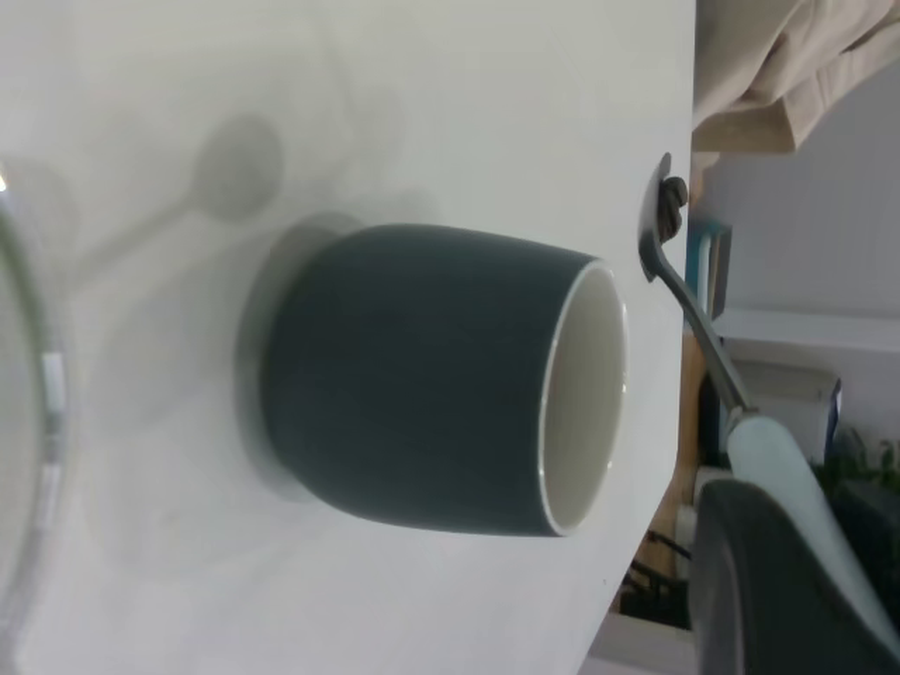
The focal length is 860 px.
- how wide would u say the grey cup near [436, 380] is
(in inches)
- Probably around 4.7 inches.
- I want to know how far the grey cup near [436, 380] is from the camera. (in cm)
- Maybe 23.1 centimetres.
